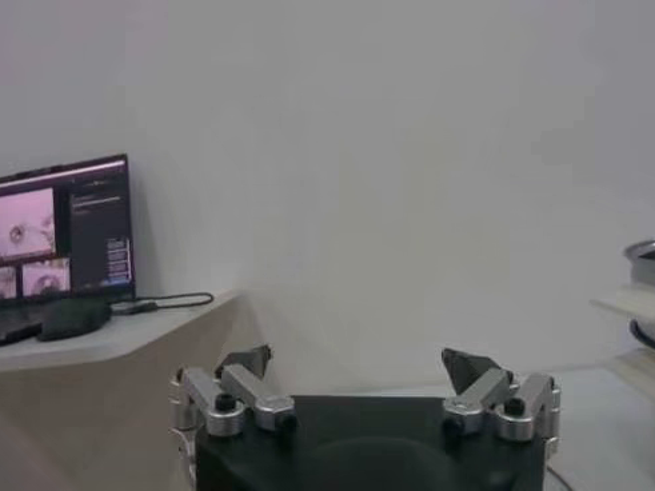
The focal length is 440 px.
Operator: How far does point (111,342) lie from the point of view of this shot, in millimetres? Roughly is fine.
Robot: Point (111,342) appears at a camera distance of 449 mm.
Operator: Depth estimate for point (572,78), please. [millimetres] Roughly is fine.
Robot: Relative to the camera, point (572,78) sits at a depth of 678 mm.
Operator: What is the depth value of point (231,123), in millimetres? Roughly is fine.
Robot: The photo places point (231,123) at a depth of 794 mm.
Operator: Give me the depth of point (200,347). [millimetres] Roughly is fine.
Robot: Point (200,347) sits 812 mm from the camera.
Operator: Give the depth of point (588,172) relative to the camera. [millimetres] Roughly is fine.
Robot: The camera sees point (588,172) at a depth of 676 mm.
Operator: How far is point (111,342) away from point (200,347), in millimetres? Roughly is fine.
Robot: Point (111,342) and point (200,347) are 374 mm apart.
Operator: From where this photo was taken, how far away is point (519,352), in millimetres? Roughly is fine.
Robot: Point (519,352) sits 701 mm from the camera.
